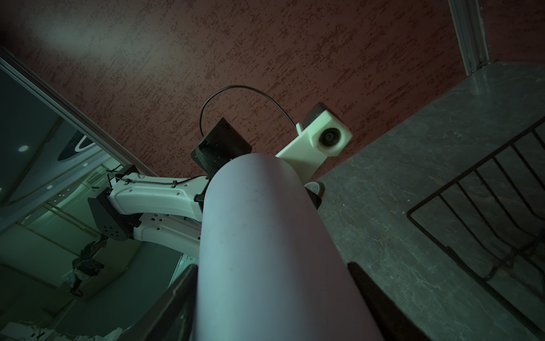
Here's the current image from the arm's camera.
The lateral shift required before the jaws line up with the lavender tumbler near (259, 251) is 3 millimeters to the left.
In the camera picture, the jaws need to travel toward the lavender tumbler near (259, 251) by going up.
